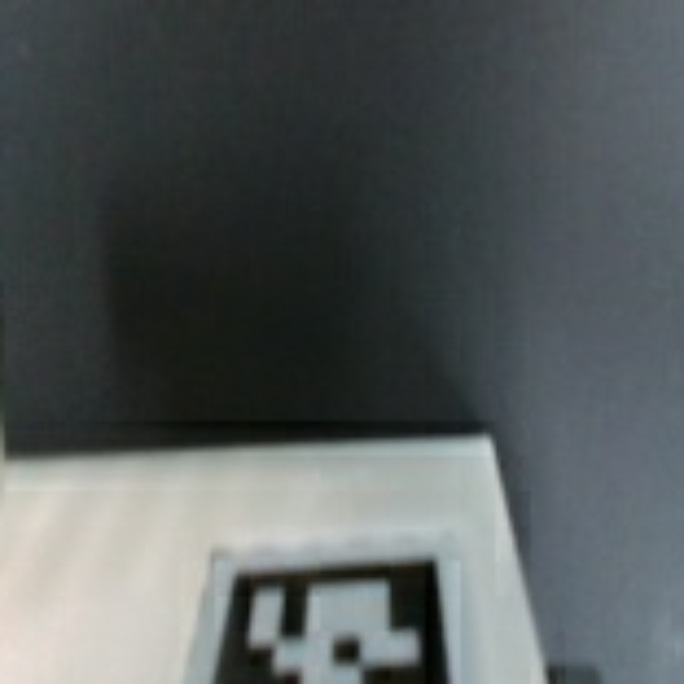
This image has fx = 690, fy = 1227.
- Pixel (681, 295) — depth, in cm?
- about 7.9 cm
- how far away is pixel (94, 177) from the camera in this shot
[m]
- about 0.080 m
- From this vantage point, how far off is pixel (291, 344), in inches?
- about 3.2 in
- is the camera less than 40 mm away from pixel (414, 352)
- no
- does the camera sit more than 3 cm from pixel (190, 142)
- yes
